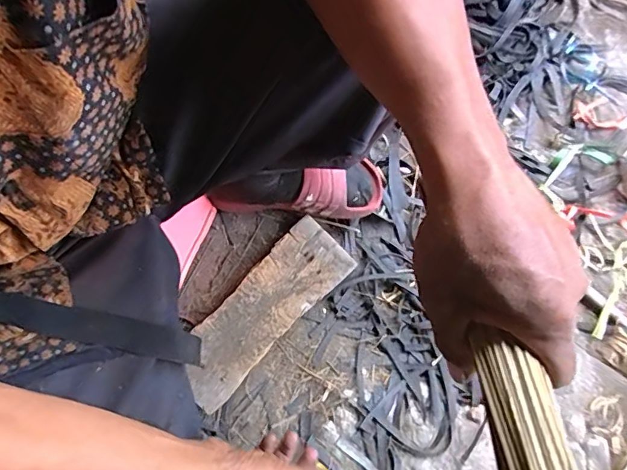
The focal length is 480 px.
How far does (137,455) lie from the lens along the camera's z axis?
38.5 cm

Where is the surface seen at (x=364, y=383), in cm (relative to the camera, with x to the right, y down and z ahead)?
(7.7, 22.5, 72.2)

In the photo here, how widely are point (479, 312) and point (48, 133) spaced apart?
0.279 meters

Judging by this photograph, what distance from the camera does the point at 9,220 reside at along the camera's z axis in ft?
1.172

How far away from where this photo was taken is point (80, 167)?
1.113 ft

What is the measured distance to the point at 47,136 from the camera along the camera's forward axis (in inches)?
11.82

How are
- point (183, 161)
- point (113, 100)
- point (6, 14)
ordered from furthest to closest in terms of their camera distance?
point (183, 161)
point (113, 100)
point (6, 14)

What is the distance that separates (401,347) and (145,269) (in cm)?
41.1

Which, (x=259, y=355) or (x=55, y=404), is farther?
(x=259, y=355)

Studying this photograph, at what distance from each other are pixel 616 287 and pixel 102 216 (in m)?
0.791

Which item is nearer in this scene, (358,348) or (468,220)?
(468,220)

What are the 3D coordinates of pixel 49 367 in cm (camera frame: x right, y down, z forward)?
(-25.3, 12.8, 45.8)

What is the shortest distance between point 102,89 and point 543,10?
0.872 metres

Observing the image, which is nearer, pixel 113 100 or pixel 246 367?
pixel 113 100

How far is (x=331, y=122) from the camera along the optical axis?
410 mm

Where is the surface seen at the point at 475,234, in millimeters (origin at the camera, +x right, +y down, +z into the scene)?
(83, 0, 244)

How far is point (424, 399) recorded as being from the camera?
2.304 ft

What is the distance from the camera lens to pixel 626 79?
0.884 metres

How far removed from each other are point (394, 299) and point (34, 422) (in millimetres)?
508

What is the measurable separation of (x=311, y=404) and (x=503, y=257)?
55.0cm

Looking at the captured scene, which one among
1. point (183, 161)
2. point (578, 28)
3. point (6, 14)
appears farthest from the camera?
point (578, 28)

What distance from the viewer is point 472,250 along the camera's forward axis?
24.5 centimetres

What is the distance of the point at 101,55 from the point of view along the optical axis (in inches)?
11.66
